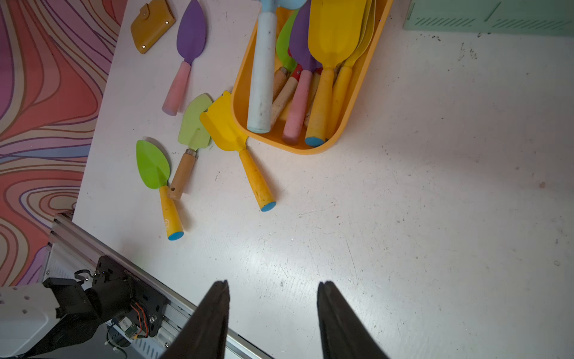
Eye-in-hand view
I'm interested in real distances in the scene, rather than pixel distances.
The straight-line distance between pixel (185, 281) and pixel (451, 348) is 40 cm.
The estimated depth of pixel (185, 281) from the camera is 37 cm.
From the camera, pixel (228, 157) is more distant than pixel (451, 348) by 12 cm.
Looking through the camera, pixel (100, 23) is about 50 cm away.
The distance from the camera to pixel (485, 41) comes out to 25 cm.
The Euclidean distance from pixel (228, 157) to pixel (249, 338) measures 28 cm.
Pixel (300, 224) sits 31 cm from the camera.
